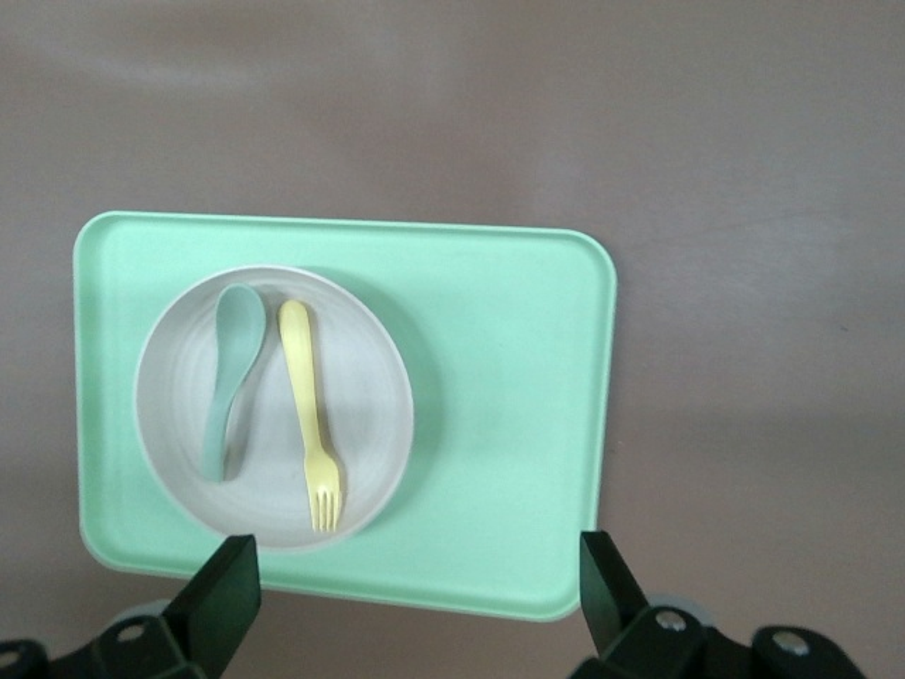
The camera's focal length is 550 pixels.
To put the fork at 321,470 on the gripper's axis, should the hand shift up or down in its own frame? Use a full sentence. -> In the gripper frame, the vertical direction toward the fork at 321,470 is down.
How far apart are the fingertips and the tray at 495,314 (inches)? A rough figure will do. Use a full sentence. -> The gap between the jaw tips and the tray at 495,314 is about 9 inches.
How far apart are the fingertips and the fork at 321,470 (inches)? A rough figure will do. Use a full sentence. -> The gap between the jaw tips and the fork at 321,470 is about 9 inches.
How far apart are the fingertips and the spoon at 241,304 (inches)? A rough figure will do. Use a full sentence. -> The gap between the jaw tips and the spoon at 241,304 is about 10 inches.
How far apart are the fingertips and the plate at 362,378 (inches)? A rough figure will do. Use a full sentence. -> The gap between the jaw tips and the plate at 362,378 is about 9 inches.
